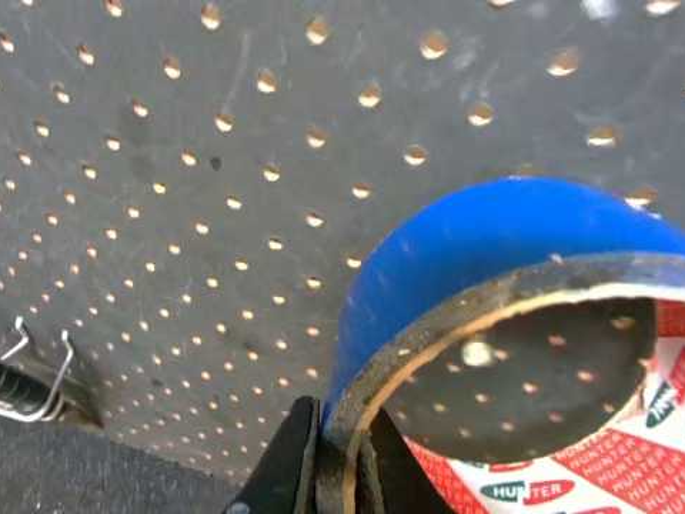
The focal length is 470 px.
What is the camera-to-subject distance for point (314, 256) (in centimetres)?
14.7

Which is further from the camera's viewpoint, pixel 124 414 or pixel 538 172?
pixel 124 414

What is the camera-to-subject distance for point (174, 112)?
0.128 meters

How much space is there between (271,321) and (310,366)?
27 millimetres

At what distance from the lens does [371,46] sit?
0.343 feet

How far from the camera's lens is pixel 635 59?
0.093 metres

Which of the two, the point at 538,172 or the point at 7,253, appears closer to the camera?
the point at 538,172

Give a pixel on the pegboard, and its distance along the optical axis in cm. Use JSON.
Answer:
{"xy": [167, 157], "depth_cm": 13.8}

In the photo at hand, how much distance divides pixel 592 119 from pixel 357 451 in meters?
0.084

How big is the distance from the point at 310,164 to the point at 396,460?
0.263ft

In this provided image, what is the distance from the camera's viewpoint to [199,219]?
151mm

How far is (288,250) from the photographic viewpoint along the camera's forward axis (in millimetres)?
149

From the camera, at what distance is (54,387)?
0.783 feet

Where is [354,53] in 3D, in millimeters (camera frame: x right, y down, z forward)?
(3, -46, 107)

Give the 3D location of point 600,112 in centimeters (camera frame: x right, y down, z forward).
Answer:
(5.5, -3.1, 10.0)

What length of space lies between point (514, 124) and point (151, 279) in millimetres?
138

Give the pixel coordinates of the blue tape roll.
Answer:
(481, 264)

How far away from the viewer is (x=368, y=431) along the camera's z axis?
0.083 metres

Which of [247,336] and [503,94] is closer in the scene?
[503,94]
